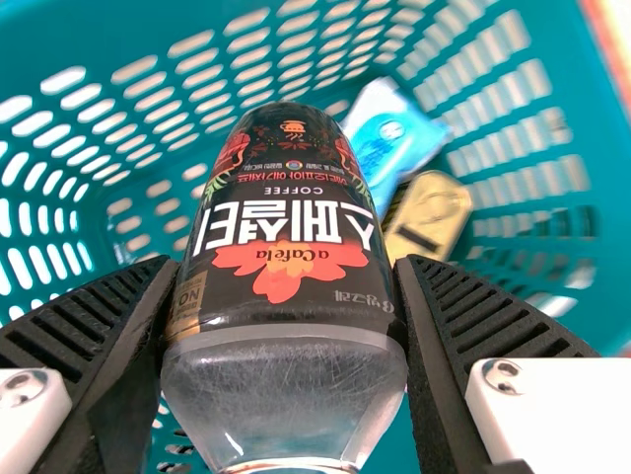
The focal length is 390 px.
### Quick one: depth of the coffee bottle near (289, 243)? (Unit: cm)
approx. 9.9cm

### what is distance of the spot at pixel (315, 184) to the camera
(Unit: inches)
approx. 4.5in

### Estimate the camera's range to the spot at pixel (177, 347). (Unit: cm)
approx. 8.8cm

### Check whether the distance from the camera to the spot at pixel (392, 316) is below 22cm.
yes

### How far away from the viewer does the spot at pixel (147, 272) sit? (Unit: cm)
approx. 10.8cm

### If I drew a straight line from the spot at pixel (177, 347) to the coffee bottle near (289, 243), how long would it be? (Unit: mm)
approx. 36mm

